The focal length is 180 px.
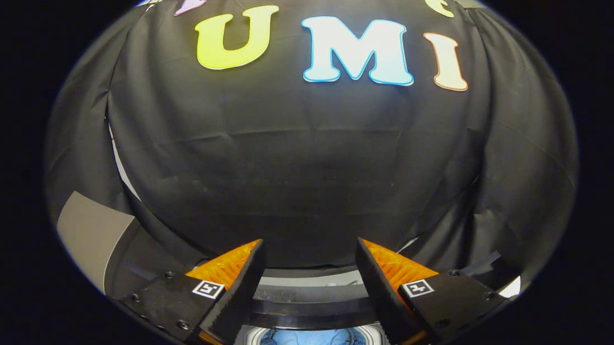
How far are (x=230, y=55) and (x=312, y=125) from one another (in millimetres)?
403

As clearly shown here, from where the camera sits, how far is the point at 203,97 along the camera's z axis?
1.643 ft

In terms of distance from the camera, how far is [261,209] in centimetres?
67.5

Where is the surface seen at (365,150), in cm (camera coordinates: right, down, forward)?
(18.6, -8.1, 56.2)

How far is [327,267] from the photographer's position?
84.8 centimetres

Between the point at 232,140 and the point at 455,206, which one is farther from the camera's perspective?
the point at 455,206

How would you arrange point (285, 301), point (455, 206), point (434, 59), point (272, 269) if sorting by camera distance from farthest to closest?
point (272, 269)
point (455, 206)
point (434, 59)
point (285, 301)

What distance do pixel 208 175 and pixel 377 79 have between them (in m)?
0.681

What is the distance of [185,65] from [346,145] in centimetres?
66.9

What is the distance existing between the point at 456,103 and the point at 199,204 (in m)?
1.103

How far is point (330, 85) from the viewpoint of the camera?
0.482m

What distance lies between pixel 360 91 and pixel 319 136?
0.204 meters

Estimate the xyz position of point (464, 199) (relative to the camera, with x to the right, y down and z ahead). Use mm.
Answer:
(737, 147, 619)

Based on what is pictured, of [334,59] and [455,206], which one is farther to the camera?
[455,206]

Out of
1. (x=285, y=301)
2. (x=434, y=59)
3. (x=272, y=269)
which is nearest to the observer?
(x=285, y=301)

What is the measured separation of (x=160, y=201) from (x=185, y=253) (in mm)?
343

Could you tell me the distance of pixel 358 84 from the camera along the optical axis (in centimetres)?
47.0

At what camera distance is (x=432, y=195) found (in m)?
0.652

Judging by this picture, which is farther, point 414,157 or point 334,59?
point 414,157

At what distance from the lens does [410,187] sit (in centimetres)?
62.4

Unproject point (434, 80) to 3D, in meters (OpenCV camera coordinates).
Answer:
(0.427, -0.357, 0.429)

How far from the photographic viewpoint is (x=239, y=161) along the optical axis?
0.599m

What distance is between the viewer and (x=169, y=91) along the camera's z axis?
459 millimetres
